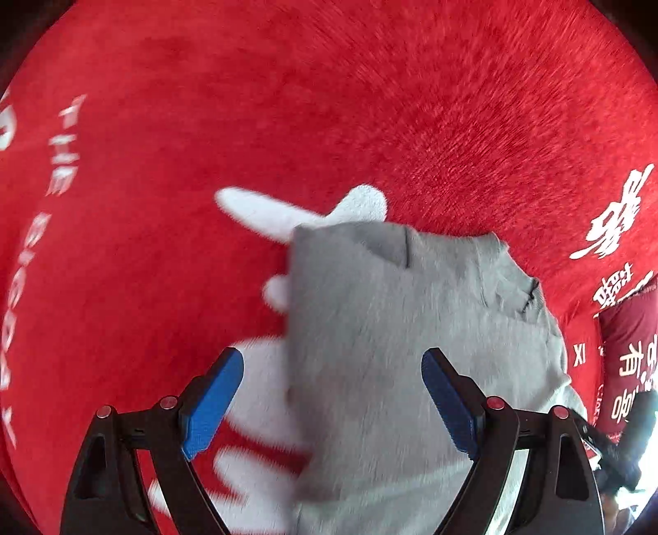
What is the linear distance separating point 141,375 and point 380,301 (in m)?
0.15

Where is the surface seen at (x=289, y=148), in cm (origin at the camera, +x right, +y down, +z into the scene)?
(-2.7, -8.8, 15.4)

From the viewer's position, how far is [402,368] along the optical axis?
145 millimetres

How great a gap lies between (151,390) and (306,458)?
93 millimetres

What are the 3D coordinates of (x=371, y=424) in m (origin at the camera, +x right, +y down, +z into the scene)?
(0.023, 0.082, 0.125)

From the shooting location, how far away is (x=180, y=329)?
0.12 meters

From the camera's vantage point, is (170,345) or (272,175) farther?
(272,175)

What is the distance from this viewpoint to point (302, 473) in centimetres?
11.4

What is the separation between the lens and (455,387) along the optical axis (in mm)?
77

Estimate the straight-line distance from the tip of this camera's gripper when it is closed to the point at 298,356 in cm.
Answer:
1.8

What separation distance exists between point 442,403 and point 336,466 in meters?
0.07

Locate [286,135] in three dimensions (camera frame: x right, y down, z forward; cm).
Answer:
(-2.8, -9.4, 14.7)

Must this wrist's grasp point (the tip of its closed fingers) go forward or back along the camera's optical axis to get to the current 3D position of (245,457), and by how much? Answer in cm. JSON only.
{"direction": "back", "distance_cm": 2.4}

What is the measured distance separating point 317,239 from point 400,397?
4.27 inches

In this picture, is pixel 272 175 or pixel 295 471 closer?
pixel 295 471

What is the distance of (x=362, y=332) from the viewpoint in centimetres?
14.4

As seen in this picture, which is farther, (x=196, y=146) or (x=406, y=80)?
(x=196, y=146)

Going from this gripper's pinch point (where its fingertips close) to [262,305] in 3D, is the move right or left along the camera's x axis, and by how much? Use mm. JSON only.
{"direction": "left", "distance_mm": 37}

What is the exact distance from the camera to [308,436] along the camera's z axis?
0.12 meters

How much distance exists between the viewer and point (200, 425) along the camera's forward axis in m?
0.07

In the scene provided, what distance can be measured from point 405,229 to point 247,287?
4.61 inches

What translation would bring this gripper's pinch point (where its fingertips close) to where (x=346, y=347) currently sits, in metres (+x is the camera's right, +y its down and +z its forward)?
(0.009, 0.003, 0.008)

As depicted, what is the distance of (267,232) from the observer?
154mm

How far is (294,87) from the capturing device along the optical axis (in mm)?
119

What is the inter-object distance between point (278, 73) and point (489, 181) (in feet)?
0.58
